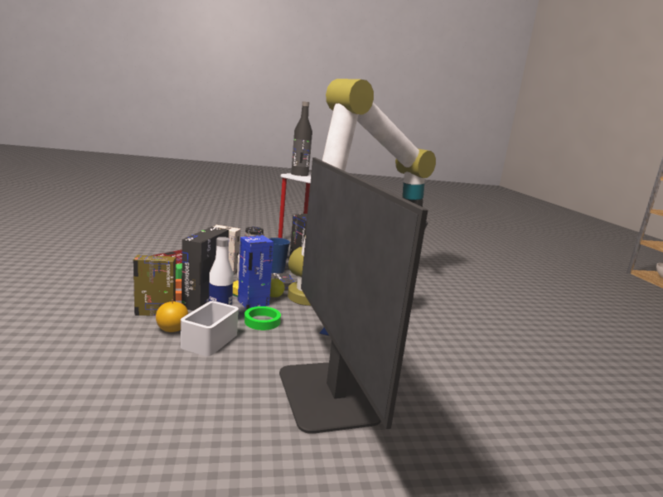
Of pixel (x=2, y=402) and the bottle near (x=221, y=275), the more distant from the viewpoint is the bottle near (x=221, y=275).
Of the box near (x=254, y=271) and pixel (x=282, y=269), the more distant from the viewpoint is pixel (x=282, y=269).
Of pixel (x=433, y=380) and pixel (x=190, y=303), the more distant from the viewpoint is pixel (x=190, y=303).
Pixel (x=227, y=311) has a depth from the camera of 113.6 centimetres.
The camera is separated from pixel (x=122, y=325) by 112.6 centimetres.
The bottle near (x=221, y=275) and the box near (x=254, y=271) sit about 14.4 centimetres from each other.
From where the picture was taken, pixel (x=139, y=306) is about 117.9 centimetres away.
